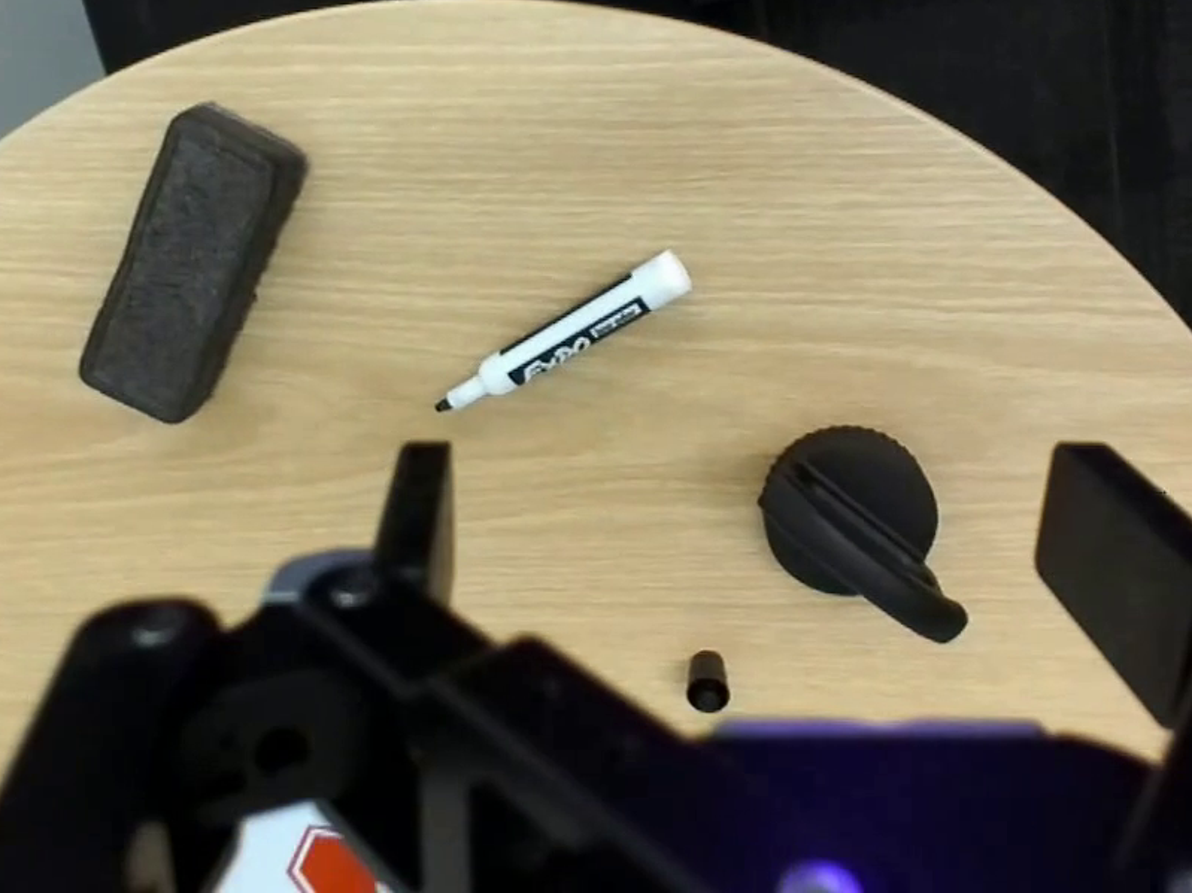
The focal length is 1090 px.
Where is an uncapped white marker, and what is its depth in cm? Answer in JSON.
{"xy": [566, 334], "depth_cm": 43.1}
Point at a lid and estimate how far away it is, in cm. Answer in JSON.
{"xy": [843, 519], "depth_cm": 41.1}
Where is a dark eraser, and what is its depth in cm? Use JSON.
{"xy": [194, 266], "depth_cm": 43.0}
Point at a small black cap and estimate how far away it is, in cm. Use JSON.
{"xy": [709, 682], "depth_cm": 46.3}
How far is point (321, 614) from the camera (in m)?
0.111
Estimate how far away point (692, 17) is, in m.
1.089
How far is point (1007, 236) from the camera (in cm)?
41.6
